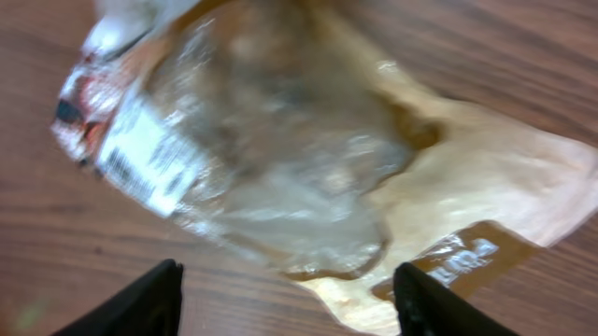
Side offset from my fingertips to the white label at (150,160)? (Unit: cm) Tell me briefly.
Answer:
About 5.4 cm left.
For the gripper to line up with the white label at (150,160), what vertical move in the gripper frame is needed? (Unit: cm) Tell me briefly.
Answer:
2.7 cm up in the tool frame.
How far back from the lens is the white label at (150,160)? (Unit: cm) Answer in a sentence.
Answer:
The depth is 11.3 cm.
